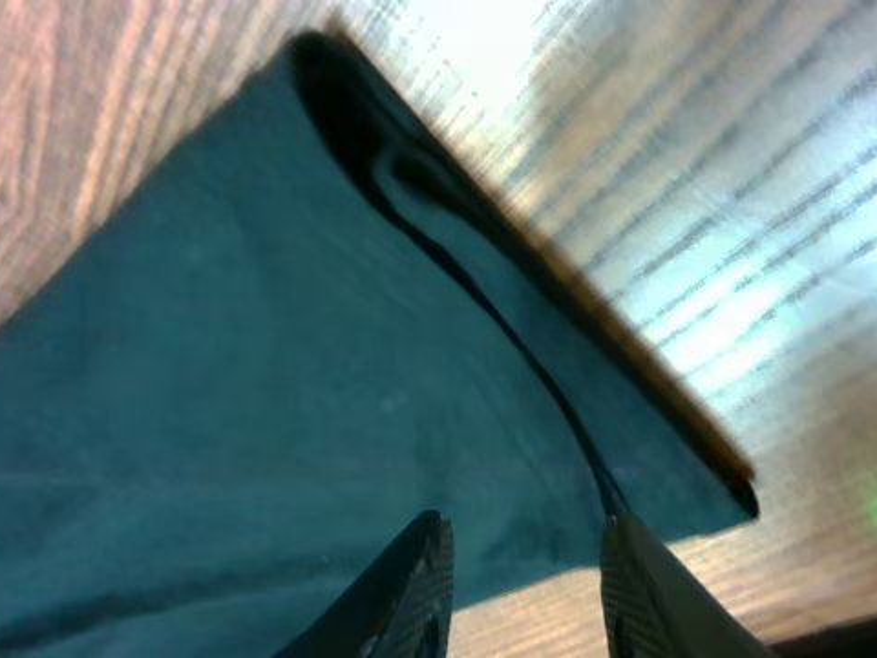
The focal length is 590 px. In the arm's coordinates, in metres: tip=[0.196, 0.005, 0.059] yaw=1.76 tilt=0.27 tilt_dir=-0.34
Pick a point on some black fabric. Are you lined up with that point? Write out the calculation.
Black fabric: pixel (260, 386)
Spot straight below the gripper: (564, 300)
Error right in the picture ≈ -0.094 m
Error up in the picture ≈ -0.043 m
Picture right, in the arm's axes = (cos(yaw), sin(yaw)) = (cos(1.76), sin(1.76)) = (-0.188, 0.982)
Picture up, in the arm's axes = (-sin(yaw), cos(yaw)) = (-0.982, -0.188)
Move = error right * picture right + error up * picture up = -0.094 * (-0.188, 0.982) + (-0.043) * (-0.982, -0.188) = (0.060, -0.084) m
New position = tip + move = (0.196, 0.005) + (0.060, -0.084) = (0.256, -0.079) m
Length of the move = sqrt(0.060^2 + (-0.084)^2) = 0.103 m
Lined up (within 0.02 m)? 0.103 >= 0.02, so no
